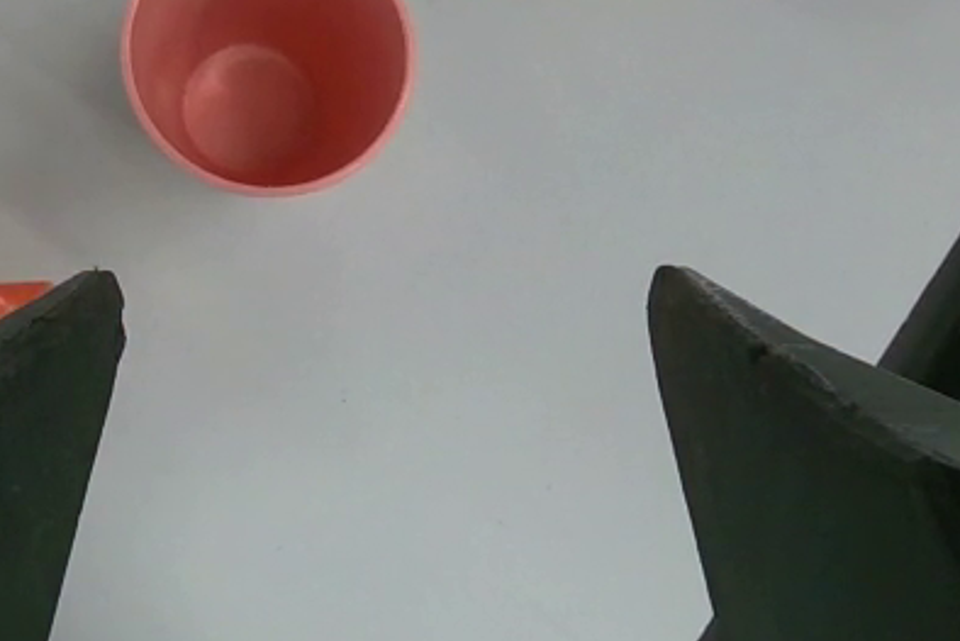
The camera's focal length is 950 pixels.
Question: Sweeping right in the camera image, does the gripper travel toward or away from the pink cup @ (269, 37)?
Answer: away from

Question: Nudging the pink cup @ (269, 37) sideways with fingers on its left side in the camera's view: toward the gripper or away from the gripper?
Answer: toward the gripper

